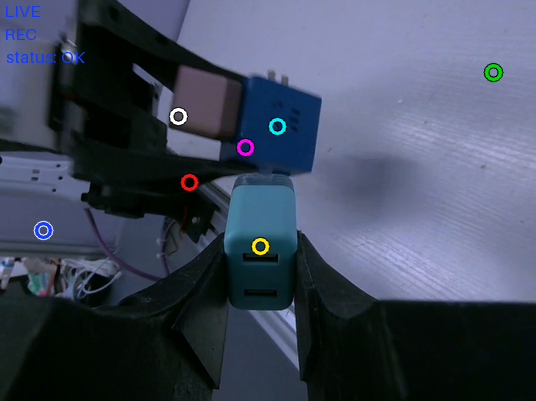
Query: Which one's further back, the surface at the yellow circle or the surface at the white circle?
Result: The surface at the white circle.
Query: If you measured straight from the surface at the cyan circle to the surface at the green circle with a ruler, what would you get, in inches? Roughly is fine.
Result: 7 inches.
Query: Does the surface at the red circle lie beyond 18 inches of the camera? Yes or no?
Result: No.
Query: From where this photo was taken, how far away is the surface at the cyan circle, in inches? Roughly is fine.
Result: 9 inches.
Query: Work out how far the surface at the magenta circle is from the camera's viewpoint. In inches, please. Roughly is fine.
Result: 9 inches.
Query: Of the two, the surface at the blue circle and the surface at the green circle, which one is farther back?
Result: The surface at the blue circle.
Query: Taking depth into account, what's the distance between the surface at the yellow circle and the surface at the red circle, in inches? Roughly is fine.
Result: 6 inches.
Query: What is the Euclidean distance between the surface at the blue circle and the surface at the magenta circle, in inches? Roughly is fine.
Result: 28 inches.
